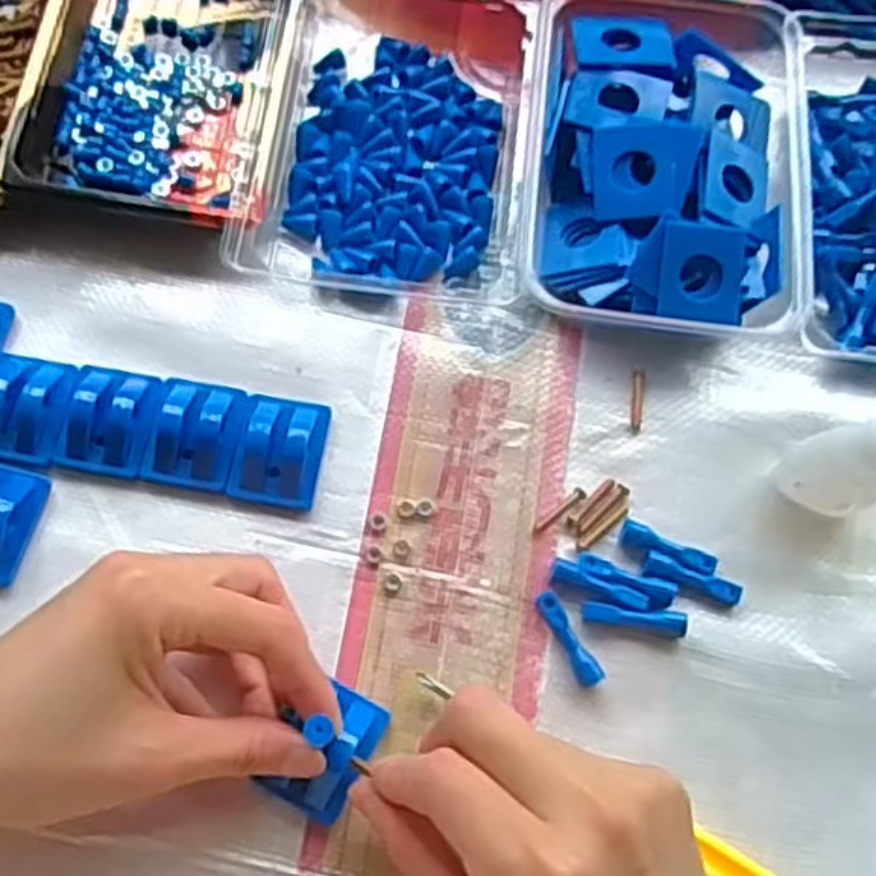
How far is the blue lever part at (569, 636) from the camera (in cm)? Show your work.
Edge pixels: (540, 593), (597, 688)
Real size ≈ 4.1 cm
Size in pixels = √((597 − 540)² + (688 − 593)²) = 111 px
Focal length ≈ 970 px
Distance from the camera = focal length × real size ÷ size in pixels = 970 × 4.1 ÷ 111 = 35.8 cm
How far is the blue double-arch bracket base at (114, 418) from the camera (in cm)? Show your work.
Edge pixels: (119, 371), (96, 476)
Real size ≈ 4.2 cm
Size in pixels = √((119 − 96)² + (476 − 371)²) = 107 px
Distance from the camera = focal length × real size ÷ size in pixels = 970 × 4.2 ÷ 107 = 38.1 cm
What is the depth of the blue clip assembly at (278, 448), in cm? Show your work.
Edge pixels: (289, 401), (266, 509)
Real size ≈ 4.3 cm
Size in pixels = √((289 − 266)² + (509 − 401)²) = 110 px
Distance from the camera = focal length × real size ÷ size in pixels = 970 × 4.3 ÷ 110 = 37.9 cm
